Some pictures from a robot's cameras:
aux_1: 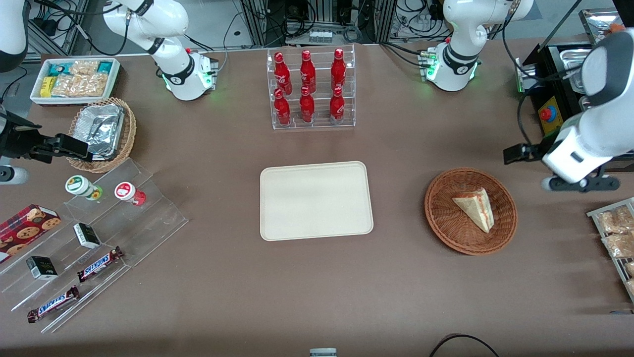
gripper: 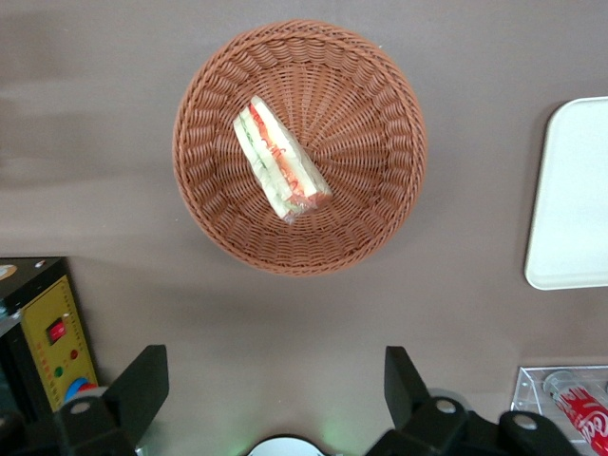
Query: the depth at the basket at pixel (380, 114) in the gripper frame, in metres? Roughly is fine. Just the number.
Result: 0.44
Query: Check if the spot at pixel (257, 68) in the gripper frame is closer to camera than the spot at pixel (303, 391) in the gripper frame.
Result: yes
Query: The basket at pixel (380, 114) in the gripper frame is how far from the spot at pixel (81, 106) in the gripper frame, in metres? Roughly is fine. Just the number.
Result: 0.37
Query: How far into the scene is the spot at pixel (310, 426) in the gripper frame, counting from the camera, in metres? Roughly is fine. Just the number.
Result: 0.65
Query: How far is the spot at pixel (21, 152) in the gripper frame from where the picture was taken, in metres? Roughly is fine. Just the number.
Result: 0.48
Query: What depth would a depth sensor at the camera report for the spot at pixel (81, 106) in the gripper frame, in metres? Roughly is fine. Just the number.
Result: 0.46
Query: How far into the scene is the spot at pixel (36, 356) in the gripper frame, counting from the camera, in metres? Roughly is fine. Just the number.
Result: 0.47
